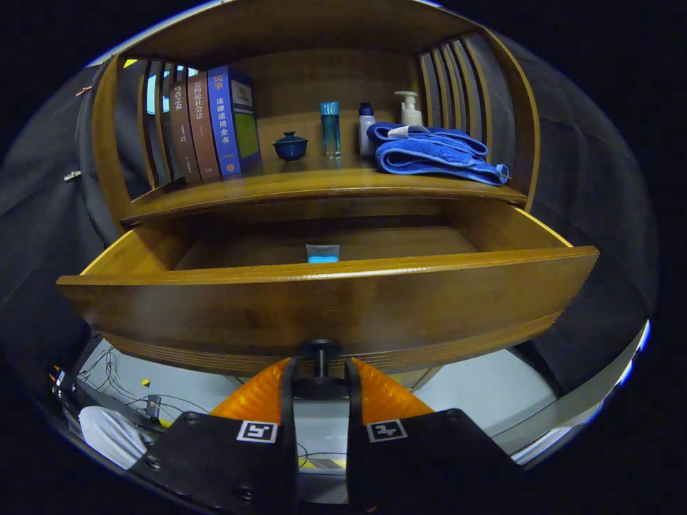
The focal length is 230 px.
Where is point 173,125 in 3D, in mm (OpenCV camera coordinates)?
(-297, -284, 270)

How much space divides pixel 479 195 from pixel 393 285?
0.630 ft

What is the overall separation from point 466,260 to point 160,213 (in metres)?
0.297

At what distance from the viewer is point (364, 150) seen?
413 mm

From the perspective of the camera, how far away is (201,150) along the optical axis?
32.0cm

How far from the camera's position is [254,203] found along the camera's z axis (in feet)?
0.702

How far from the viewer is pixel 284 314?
0.117 m

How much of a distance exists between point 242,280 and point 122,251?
23.2cm

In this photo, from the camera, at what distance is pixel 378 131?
10.56 inches

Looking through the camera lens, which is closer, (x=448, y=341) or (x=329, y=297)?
(x=329, y=297)

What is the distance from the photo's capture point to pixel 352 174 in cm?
27.2

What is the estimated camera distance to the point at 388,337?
5.27 inches

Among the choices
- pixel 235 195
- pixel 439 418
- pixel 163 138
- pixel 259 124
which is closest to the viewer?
pixel 439 418

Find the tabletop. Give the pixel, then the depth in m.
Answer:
(318, 182), 0.241 m

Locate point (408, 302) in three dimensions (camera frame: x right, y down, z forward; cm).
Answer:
(3.5, 2.7, 11.9)

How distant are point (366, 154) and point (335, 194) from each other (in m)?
0.265

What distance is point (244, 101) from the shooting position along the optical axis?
0.343 meters

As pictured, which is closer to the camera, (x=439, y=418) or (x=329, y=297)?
(x=439, y=418)
